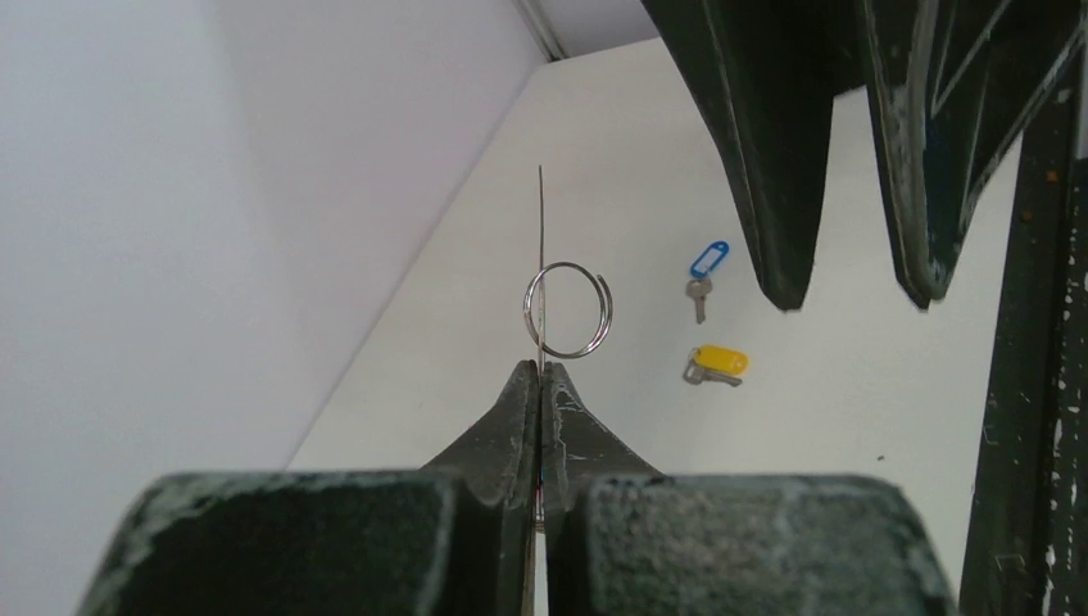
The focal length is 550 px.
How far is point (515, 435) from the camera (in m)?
0.094
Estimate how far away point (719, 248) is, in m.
0.562
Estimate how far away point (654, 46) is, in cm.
84.1
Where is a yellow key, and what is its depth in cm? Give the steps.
Position in the image: (715, 358)
Edge pixels: (695, 353), (747, 366)
Size in the image = sqrt((747 - 695)^2 + (366 - 353)^2) = 54 px
Real size ≈ 4.6 cm
Distance from the camera = focal length * real size / size in the image = 550 * 4.6 / 54 = 46.9 cm
